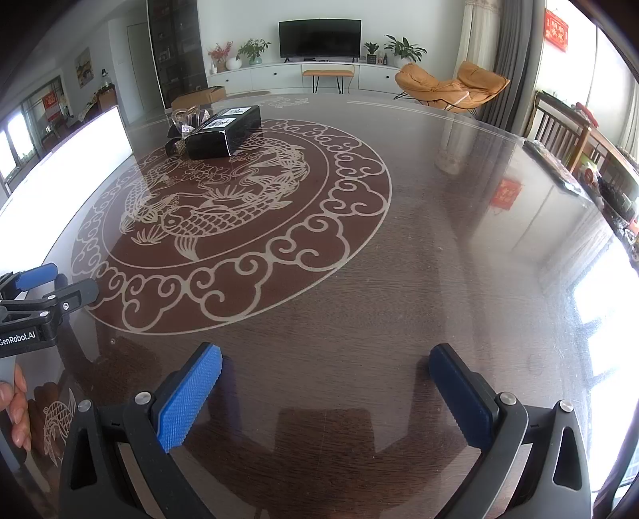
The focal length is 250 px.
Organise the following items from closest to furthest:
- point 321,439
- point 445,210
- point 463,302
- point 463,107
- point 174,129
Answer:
point 321,439, point 463,302, point 445,210, point 174,129, point 463,107

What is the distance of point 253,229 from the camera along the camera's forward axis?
0.198 meters

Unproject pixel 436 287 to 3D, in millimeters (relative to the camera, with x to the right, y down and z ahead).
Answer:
(79, 7, 156)

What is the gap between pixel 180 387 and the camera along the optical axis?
79 millimetres

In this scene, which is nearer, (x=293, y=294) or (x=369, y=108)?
(x=293, y=294)

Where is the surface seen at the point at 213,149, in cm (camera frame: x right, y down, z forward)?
(-15.3, -18.0, 29.0)

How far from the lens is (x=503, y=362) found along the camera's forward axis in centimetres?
12.5

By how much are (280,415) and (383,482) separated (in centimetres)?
6.7

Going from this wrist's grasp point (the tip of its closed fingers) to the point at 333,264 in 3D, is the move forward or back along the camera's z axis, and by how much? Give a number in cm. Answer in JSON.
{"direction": "forward", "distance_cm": 4.2}

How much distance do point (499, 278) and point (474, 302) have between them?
1.67 inches

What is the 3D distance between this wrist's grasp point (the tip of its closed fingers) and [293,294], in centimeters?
4.4

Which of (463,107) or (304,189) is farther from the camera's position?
(463,107)

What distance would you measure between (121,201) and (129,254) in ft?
0.454

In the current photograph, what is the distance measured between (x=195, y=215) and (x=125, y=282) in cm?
9.6

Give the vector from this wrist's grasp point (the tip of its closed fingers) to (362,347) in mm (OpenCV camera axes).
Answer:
(22, 4, 6)

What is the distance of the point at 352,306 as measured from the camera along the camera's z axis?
0.151m

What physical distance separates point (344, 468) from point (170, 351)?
0.127 meters

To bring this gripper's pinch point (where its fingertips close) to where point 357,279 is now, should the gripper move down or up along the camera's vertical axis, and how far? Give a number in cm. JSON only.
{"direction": "up", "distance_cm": 3.5}

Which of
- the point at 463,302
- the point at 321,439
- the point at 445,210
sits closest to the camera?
the point at 321,439

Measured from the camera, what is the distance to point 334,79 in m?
1.862

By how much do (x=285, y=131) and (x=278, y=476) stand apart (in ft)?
1.315

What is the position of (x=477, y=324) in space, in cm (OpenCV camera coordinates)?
(10.6, 3.2, 14.0)

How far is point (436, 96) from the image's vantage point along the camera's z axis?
1219 millimetres

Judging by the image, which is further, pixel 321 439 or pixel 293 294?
pixel 293 294

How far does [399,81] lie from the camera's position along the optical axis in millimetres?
1288

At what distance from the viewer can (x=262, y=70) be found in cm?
181.9

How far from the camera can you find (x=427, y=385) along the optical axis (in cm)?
12.2
